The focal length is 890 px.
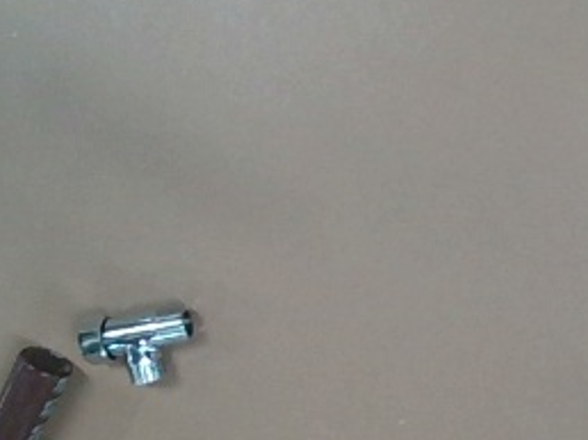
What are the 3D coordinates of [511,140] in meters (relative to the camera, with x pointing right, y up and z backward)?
(0.114, 0.041, -0.450)

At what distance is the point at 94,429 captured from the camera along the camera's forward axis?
513 mm

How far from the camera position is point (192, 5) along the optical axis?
0.484m

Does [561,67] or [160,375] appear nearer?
[561,67]

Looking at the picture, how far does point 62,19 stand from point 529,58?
0.832ft

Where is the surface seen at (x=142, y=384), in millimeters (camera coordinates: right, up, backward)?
(-83, -91, -504)

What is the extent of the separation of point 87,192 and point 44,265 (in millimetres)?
49

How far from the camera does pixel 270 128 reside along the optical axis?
1.571ft

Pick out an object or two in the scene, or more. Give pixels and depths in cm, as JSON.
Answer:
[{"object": "brown cylinder", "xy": [23, 404], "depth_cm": 49.4}, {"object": "chrome fitting", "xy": [137, 343], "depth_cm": 48.4}]

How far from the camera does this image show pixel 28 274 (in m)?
0.516

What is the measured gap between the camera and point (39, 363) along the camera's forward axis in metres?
0.497

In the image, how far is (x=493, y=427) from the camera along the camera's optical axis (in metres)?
0.462

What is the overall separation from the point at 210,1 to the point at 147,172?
0.323ft

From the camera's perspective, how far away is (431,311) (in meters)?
0.466

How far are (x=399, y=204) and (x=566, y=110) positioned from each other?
0.099m

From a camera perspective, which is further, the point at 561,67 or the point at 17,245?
the point at 17,245

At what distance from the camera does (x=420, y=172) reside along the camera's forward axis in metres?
0.462

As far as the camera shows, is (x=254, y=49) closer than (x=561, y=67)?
No
